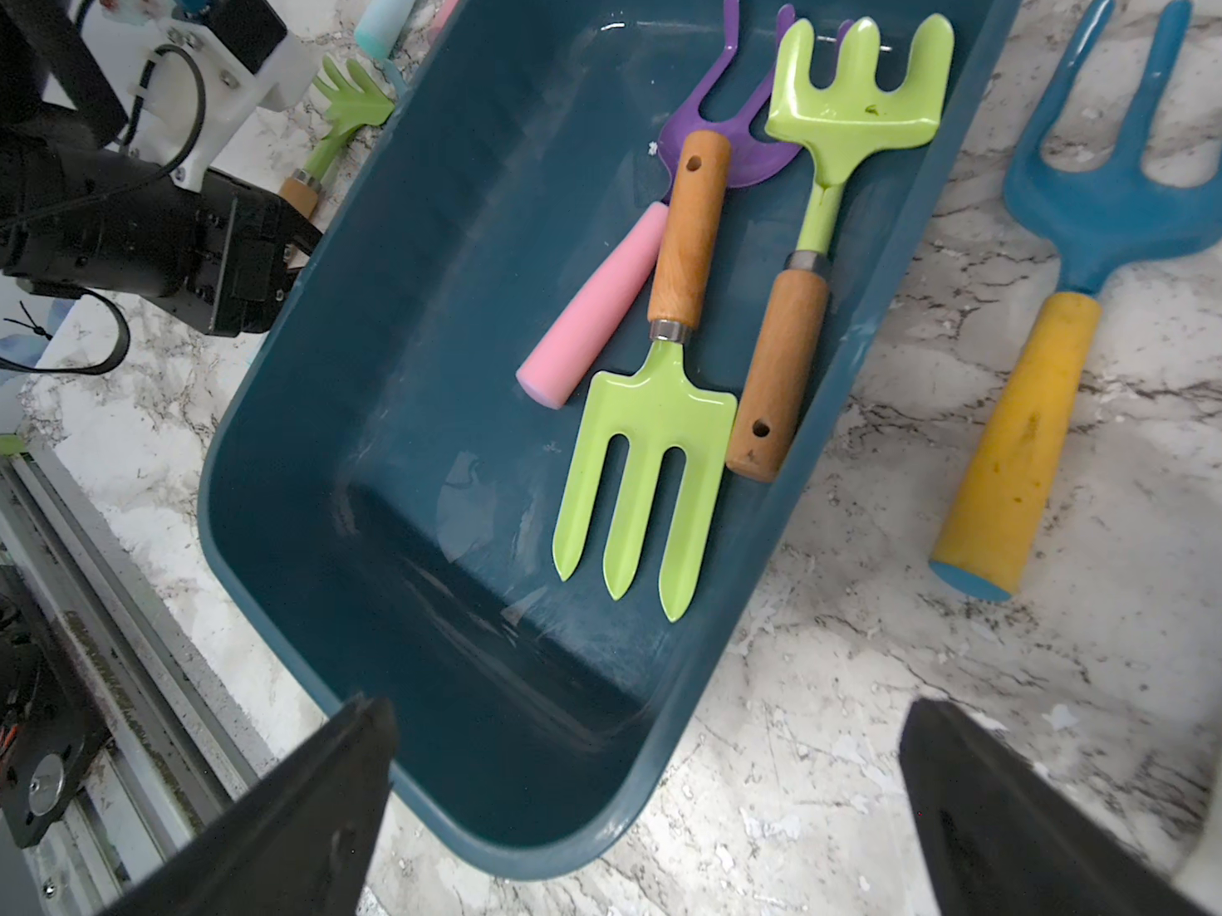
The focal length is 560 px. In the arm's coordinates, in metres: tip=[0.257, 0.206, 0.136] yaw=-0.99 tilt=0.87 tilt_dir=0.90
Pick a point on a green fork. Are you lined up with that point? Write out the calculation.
Green fork: pixel (651, 436)
Going straight down, the gripper lands at: (758, 687)
Offset right in the image ~ -0.034 m
Offset up in the image ~ 0.089 m
Image right, in the arm's axes = (cos(yaw), sin(yaw)) = (cos(-0.99), sin(-0.99)) = (0.549, -0.836)
Image up, in the arm's axes = (-sin(yaw), cos(yaw)) = (0.836, 0.549)
Move = offset right * image right + offset up * image up = -0.034 * (0.549, -0.836) + 0.089 * (0.836, 0.549) = (0.056, 0.077) m
Goal = tip + move = (0.257, 0.206) + (0.056, 0.077) = (0.313, 0.283) m
Distance to move = sqrt(0.056**2 + 0.077**2) = 0.095 m
Lined up (within 0.02 m)? 0.095 >= 0.02, so no
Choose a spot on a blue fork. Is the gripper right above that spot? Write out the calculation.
Blue fork: pixel (1099, 212)
Going straight down, the gripper lands at: (758, 687)
Offset right in the image ~ 0.135 m
Offset up in the image ~ 0.151 m
Image right, in the arm's axes = (cos(yaw), sin(yaw)) = (cos(-0.99), sin(-0.99)) = (0.549, -0.836)
Image up, in the arm's axes = (-sin(yaw), cos(yaw)) = (0.836, 0.549)
Move = offset right * image right + offset up * image up = 0.135 * (0.549, -0.836) + 0.151 * (0.836, 0.549) = (0.200, -0.030) m
Goal = tip + move = (0.257, 0.206) + (0.200, -0.030) = (0.457, 0.176) m
Distance to move = sqrt(0.200**2 + (-0.030)**2) = 0.202 m
Lined up (within 0.02 m)? 0.202 >= 0.02, so no
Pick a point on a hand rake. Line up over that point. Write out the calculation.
Hand rake: pixel (785, 350)
Going straight down, the gripper lands at: (758, 687)
Offset right in the image ~ 0.023 m
Offset up in the image ~ 0.109 m
Image right, in the arm's axes = (cos(yaw), sin(yaw)) = (cos(-0.99), sin(-0.99)) = (0.549, -0.836)
Image up, in the arm's axes = (-sin(yaw), cos(yaw)) = (0.836, 0.549)
Move = offset right * image right + offset up * image up = 0.023 * (0.549, -0.836) + 0.109 * (0.836, 0.549) = (0.104, 0.041) m
Goal = tip + move = (0.257, 0.206) + (0.104, 0.041) = (0.361, 0.247) m
Distance to move = sqrt(0.104**2 + 0.041**2) = 0.112 m
Lined up already (within 0.02 m)? 0.112 >= 0.02, so no
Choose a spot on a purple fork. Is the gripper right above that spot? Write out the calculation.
Purple fork: pixel (591, 323)
Going straight down, the gripper lands at: (758, 687)
Offset right in the image ~ -0.057 m
Offset up in the image ~ 0.137 m
Image right, in the arm's axes = (cos(yaw), sin(yaw)) = (cos(-0.99), sin(-0.99)) = (0.549, -0.836)
Image up, in the arm's axes = (-sin(yaw), cos(yaw)) = (0.836, 0.549)
Move = offset right * image right + offset up * image up = -0.057 * (0.549, -0.836) + 0.137 * (0.836, 0.549) = (0.083, 0.123) m
Goal = tip + move = (0.257, 0.206) + (0.083, 0.123) = (0.340, 0.329) m
Distance to move = sqrt(0.083**2 + 0.123**2) = 0.148 m
Lined up (within 0.02 m)? 0.148 >= 0.02, so no
